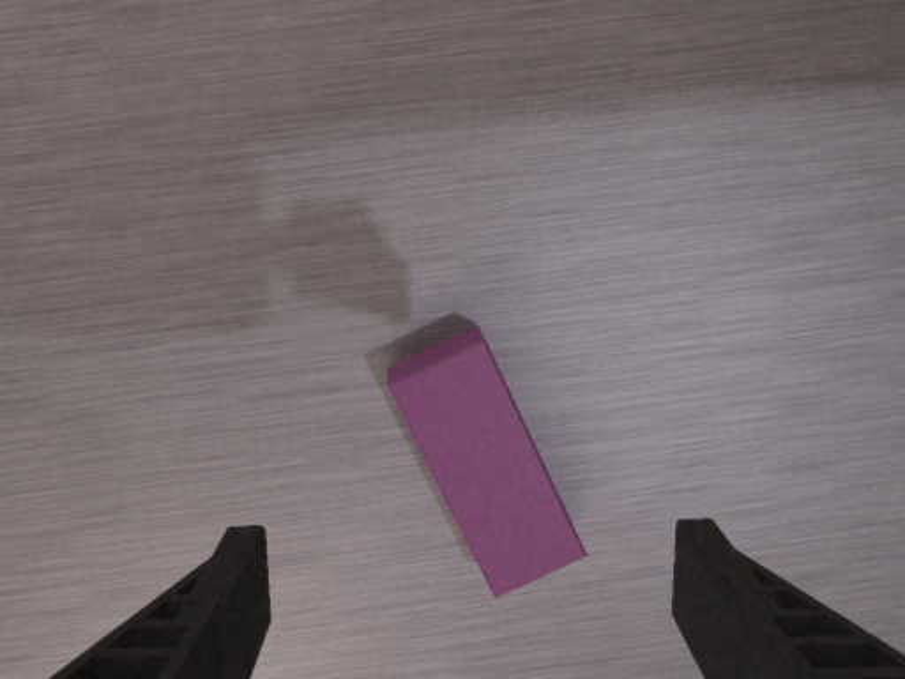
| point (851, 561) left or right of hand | Right |
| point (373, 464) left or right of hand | Left |
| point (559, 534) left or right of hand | Right |
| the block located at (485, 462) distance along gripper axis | 11.6 cm |
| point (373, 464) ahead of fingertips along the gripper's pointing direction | 13.8 cm |
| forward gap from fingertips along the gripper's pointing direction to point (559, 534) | 11.7 cm |
